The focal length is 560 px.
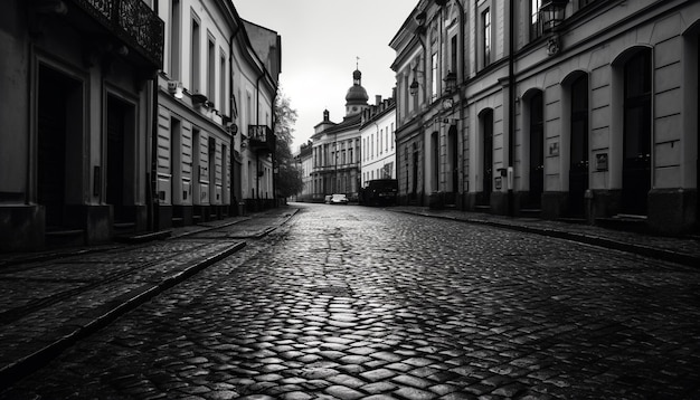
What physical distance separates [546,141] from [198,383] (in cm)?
1571

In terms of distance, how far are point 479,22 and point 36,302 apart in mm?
21840

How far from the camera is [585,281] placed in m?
6.40

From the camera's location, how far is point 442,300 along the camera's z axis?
5.34 metres

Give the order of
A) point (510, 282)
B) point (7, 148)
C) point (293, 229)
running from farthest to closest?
1. point (293, 229)
2. point (7, 148)
3. point (510, 282)

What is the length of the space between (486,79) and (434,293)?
59.2 feet

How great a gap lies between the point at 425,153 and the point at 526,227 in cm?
1981

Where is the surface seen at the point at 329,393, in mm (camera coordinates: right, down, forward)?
(-108, 1010, 2896)

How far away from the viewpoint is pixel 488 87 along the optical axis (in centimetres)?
2184

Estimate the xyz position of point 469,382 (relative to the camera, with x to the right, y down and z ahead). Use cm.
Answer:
(66, 101, 307)

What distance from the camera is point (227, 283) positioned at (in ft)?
21.2

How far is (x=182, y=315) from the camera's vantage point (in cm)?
482

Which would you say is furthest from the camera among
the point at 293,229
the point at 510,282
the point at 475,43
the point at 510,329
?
the point at 475,43

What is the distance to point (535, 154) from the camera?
18516 millimetres

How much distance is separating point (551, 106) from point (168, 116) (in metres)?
11.3

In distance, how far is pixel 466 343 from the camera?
3854 mm

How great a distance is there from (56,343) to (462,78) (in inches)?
948

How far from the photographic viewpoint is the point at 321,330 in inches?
166

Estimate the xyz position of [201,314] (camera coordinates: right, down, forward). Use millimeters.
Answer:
(-1287, 996, 4836)

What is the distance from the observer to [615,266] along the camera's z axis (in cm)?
757

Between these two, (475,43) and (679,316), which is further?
(475,43)

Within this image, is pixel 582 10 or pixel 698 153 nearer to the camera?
pixel 698 153

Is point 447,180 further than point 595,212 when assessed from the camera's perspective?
Yes
